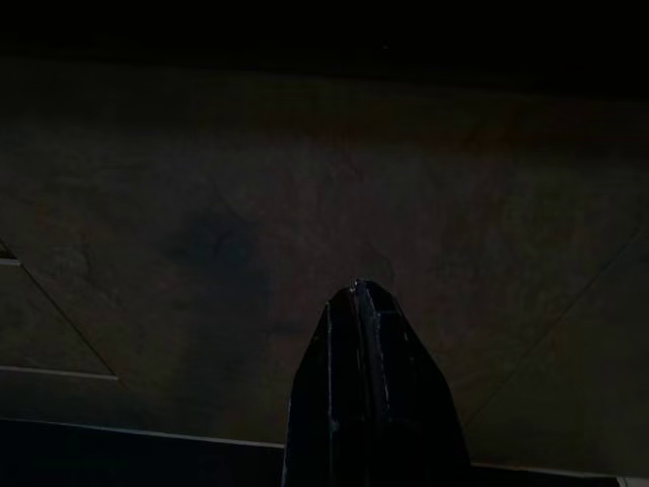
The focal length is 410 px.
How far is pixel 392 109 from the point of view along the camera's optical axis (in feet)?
0.708

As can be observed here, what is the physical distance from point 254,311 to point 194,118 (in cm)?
18.0

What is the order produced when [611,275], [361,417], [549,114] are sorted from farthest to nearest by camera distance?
[611,275]
[549,114]
[361,417]

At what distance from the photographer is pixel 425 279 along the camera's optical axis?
0.303 m

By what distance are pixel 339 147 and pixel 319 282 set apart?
0.391 ft

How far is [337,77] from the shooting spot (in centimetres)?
20.7

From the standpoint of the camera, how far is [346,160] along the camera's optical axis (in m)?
0.239

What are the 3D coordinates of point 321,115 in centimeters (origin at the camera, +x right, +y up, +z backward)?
(0.0, 6.6, -22.2)

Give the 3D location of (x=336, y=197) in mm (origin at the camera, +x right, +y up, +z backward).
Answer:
(9, 25, -258)

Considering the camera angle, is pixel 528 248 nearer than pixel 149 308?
Yes

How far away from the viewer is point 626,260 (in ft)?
0.895

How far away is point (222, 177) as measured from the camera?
25.5cm

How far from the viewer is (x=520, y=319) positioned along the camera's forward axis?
1.069ft

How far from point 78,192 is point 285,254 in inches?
5.73

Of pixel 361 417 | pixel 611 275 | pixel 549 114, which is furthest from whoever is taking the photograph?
pixel 611 275

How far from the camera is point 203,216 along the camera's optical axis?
0.920 ft

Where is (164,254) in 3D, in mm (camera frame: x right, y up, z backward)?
(-121, -13, -312)

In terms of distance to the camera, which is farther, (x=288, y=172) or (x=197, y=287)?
(x=197, y=287)

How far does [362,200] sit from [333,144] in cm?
4.3

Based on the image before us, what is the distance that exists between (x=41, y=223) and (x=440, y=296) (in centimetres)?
30.3

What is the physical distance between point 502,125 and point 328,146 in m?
0.095

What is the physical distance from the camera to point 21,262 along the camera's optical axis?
0.333 metres

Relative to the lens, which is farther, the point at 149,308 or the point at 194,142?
the point at 149,308
